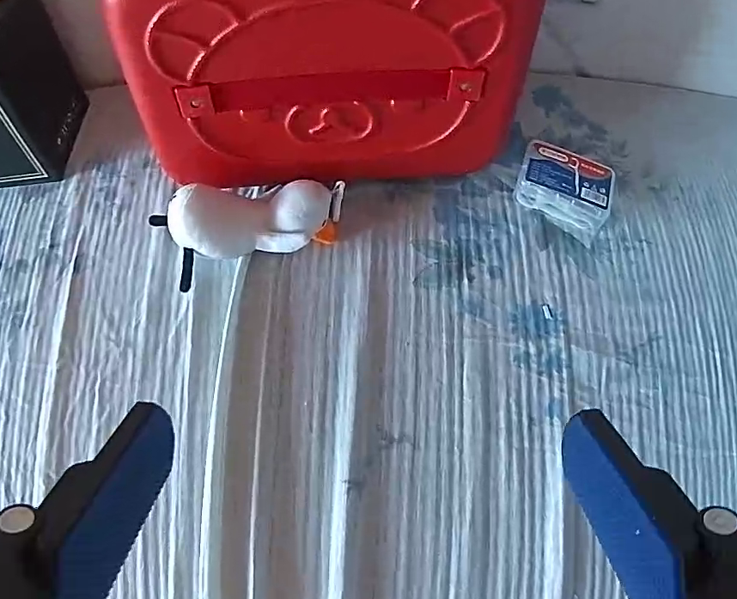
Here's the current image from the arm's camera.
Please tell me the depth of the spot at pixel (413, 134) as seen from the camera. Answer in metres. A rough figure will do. The spot at pixel (413, 134) sits about 0.38 metres away.
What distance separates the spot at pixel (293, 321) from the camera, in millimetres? Approximately 393 millimetres.
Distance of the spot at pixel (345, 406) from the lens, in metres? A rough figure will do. Approximately 0.37 metres.
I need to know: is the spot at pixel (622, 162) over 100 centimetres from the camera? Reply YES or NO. NO
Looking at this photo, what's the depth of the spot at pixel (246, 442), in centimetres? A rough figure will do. I'd estimate 36 centimetres.
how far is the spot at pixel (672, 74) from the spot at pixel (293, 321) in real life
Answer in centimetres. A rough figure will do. Somewhere around 51 centimetres.
